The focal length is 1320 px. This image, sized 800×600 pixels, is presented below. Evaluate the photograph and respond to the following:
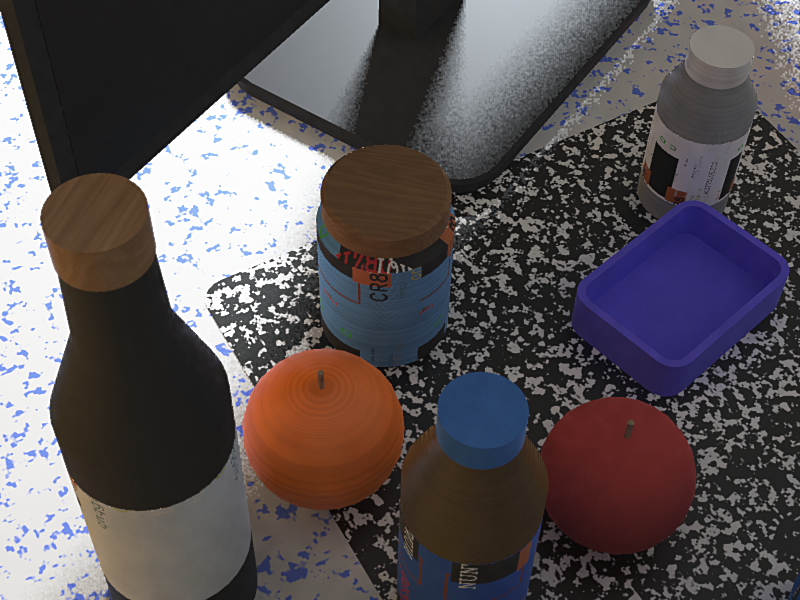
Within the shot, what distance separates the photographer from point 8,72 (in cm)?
74.1

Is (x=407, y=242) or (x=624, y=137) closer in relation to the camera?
(x=407, y=242)

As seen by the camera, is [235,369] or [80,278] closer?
[80,278]

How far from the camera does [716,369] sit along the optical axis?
0.623 meters

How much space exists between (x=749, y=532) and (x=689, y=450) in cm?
5.8

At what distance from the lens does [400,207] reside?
0.555 meters

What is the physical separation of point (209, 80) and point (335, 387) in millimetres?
144

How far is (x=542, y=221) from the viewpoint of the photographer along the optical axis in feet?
2.225

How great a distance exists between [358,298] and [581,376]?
11.7 cm

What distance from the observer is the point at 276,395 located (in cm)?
53.8

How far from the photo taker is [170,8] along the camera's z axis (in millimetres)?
518

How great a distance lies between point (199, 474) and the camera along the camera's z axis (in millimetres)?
439

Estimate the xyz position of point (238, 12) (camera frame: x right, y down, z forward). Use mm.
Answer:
(-69, -122, 561)

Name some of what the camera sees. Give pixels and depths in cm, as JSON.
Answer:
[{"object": "bottle", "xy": [142, 408], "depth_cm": 41.1}]

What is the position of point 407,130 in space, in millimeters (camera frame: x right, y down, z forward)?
(4, -90, 703)

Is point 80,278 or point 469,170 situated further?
point 469,170

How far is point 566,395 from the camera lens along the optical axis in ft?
2.008

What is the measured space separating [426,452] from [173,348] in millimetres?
97
